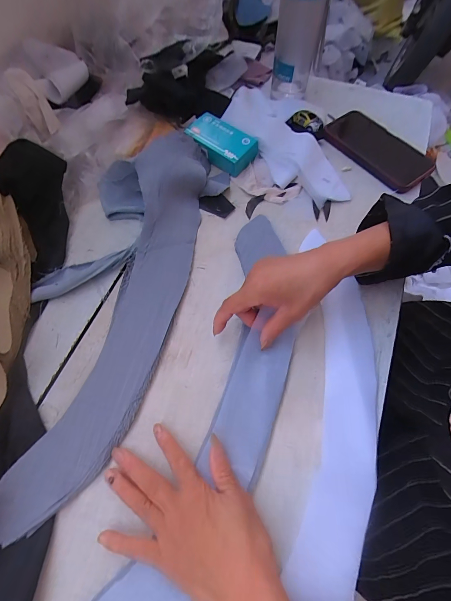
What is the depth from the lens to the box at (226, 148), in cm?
44.7
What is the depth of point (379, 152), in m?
0.454
